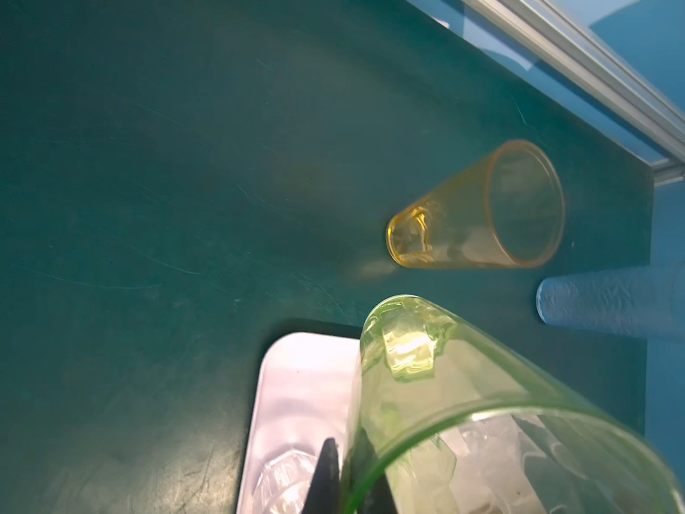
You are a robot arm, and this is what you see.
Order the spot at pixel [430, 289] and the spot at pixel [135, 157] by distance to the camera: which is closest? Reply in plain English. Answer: The spot at pixel [135, 157] is closer to the camera.
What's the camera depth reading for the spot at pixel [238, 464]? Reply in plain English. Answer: Depth: 240mm.
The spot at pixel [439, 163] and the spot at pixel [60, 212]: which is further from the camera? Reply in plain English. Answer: the spot at pixel [439, 163]
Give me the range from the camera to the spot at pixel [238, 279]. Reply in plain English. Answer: Looks like 251mm.
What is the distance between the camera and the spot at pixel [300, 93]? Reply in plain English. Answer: Maybe 285mm.
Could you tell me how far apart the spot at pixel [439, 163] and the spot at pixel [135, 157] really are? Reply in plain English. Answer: Just about 304mm.
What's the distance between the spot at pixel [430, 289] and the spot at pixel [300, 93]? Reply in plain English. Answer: approx 237mm
